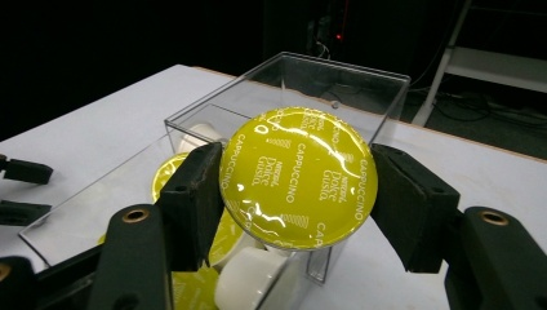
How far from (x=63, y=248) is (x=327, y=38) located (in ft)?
6.24

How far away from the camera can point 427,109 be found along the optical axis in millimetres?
1601

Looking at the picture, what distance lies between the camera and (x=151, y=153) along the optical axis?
0.22 m

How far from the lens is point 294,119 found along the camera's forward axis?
90 millimetres

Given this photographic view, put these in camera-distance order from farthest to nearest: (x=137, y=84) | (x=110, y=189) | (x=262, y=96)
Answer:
1. (x=137, y=84)
2. (x=262, y=96)
3. (x=110, y=189)

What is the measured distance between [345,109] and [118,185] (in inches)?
10.15

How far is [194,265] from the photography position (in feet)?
0.23

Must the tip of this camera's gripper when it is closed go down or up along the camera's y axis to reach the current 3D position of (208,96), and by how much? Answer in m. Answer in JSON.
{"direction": "up", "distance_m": 0.061}

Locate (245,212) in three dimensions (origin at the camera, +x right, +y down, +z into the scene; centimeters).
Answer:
(-0.8, 1.6, 7.8)

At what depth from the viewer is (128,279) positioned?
48 mm

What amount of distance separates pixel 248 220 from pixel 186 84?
0.51m

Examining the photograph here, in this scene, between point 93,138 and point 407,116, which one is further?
point 407,116

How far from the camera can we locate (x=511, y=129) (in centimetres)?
151.6

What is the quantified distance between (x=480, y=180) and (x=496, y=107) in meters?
1.81

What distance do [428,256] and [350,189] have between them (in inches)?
1.00

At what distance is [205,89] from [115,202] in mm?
346

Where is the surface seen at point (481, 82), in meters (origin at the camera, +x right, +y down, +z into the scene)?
(1.364, -0.475, 1.817)

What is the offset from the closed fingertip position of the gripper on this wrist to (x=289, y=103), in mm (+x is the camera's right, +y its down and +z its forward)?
(14, -76, 275)

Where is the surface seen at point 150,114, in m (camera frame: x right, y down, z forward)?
(-0.198, -0.065, 0.451)

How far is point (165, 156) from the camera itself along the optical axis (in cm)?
23.5

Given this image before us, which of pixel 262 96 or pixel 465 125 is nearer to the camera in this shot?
pixel 262 96

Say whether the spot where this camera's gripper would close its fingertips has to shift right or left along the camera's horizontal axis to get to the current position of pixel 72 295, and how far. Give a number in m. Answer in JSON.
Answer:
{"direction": "left", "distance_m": 0.052}

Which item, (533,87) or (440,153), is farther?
(533,87)

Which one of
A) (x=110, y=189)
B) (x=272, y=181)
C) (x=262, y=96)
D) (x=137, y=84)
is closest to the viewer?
(x=272, y=181)

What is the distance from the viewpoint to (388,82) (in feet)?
0.96

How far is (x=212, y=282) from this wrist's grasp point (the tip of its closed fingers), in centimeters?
9.3

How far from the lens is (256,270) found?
5.71 inches
